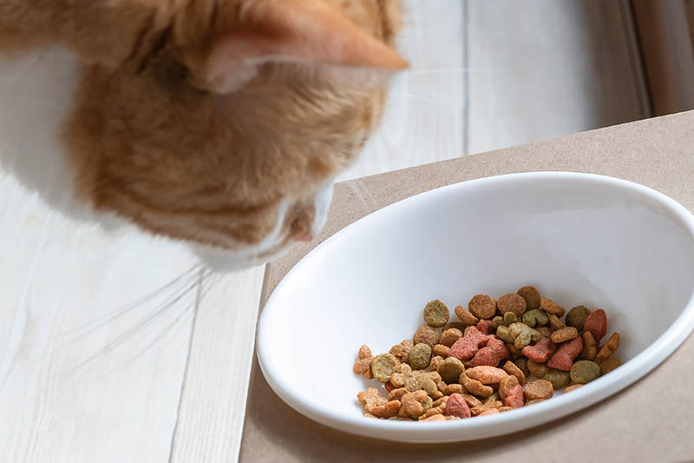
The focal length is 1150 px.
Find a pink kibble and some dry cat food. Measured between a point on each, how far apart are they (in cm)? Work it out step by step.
Pink kibble: pixel (491, 353), depth ≈ 37.9 cm
Dry cat food: pixel (487, 359), depth ≈ 37.9 cm
Difference across the image ≈ 0.2 cm
Depth difference = 37.9 - 37.9 = 0.0 cm
Distance = √(difference across the image² + depth difference²) = √(0.2² + 0.0²) = 0.2 cm
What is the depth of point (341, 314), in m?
0.389
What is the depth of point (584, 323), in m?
0.381
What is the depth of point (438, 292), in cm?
40.4
